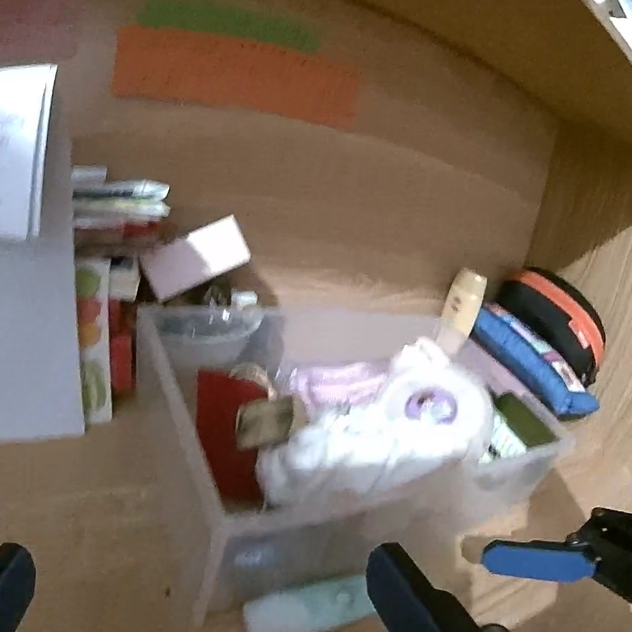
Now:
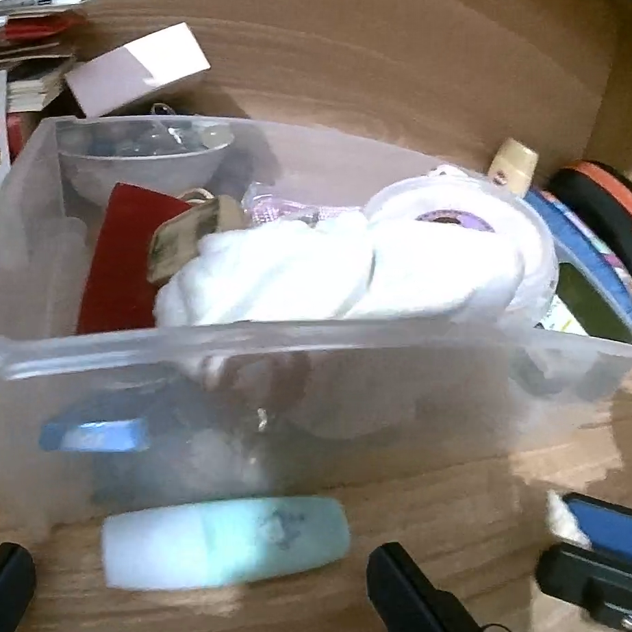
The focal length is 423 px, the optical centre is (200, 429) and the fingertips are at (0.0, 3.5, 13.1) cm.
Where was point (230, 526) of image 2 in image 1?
[316, 599]
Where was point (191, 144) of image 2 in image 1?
[236, 324]
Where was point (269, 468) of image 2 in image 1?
[331, 562]
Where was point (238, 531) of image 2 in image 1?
[324, 601]
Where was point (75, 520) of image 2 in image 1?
[220, 608]
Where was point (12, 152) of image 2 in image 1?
[111, 330]
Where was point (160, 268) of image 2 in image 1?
[247, 440]
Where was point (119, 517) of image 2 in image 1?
[253, 603]
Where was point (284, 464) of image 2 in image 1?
[338, 558]
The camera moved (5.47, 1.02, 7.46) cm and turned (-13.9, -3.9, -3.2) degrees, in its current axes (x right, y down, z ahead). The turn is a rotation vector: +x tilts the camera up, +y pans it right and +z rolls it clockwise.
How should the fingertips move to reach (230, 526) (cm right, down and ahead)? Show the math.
Same point in image 1: (316, 599)
Lens distortion: too large to triangulate
Depth by eye ≈ 11.3 cm
Right of the camera = (x − centre x) × depth / focal length = (230 − 200) × 11.3 / 423 = 0.8 cm
Down from the camera = (y − centre y) × depth / focal length = (526 − 429) × 11.3 / 423 = 2.6 cm
Offset = (right, down, depth) − fingertips = (0.8, 2.6, 11.3) − (0.0, 3.5, 13.1) = (0.8, -0.9, -1.8) cm
Between the fingers? maybe
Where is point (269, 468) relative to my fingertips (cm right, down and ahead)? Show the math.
Same point in image 1: (331, 562)
Lens distortion: too large to triangulate
Depth by eye ≈ 11.5 cm
Right of the camera = (x − centre x) × depth / focal length = (269 − 200) × 11.5 / 423 = 1.9 cm
Down from the camera = (y − centre y) × depth / focal length = (468 − 429) × 11.5 / 423 = 1.1 cm
Offset = (right, down, depth) − fingertips = (1.9, 1.1, 11.5) − (0.0, 3.5, 13.1) = (1.9, -2.4, -1.6) cm
Between the fingers? no
